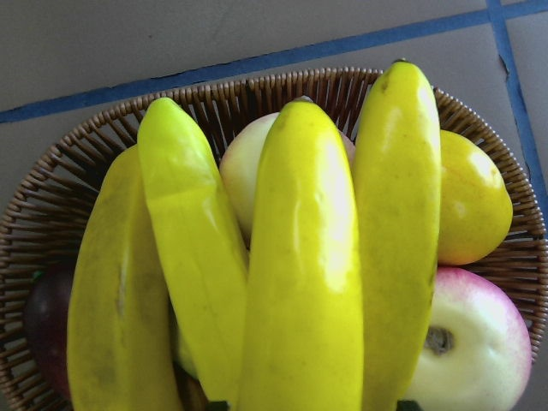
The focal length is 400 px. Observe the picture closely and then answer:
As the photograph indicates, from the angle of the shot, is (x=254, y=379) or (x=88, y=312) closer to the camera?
(x=254, y=379)

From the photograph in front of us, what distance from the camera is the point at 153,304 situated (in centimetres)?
17.0

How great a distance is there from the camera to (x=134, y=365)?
0.527 feet

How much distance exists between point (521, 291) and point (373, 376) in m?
0.135

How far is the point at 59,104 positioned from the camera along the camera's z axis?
0.854 ft

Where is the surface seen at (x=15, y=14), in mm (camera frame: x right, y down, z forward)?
(-172, -126, 260)

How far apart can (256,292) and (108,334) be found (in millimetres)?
68

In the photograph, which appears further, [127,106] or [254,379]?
[127,106]

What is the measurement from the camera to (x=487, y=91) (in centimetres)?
27.2

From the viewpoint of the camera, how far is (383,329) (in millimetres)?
154

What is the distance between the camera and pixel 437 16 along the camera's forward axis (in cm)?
27.2

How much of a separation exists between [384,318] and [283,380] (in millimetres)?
48

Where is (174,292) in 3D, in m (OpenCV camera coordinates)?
(-0.041, 0.036, 0.161)

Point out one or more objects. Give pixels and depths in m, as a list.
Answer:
- small yellow fruit (475, 201): 0.185 m

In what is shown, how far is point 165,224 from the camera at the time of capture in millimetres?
165

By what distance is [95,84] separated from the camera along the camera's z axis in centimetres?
26.1

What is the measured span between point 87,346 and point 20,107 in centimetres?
18.0

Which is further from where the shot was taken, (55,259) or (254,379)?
(55,259)
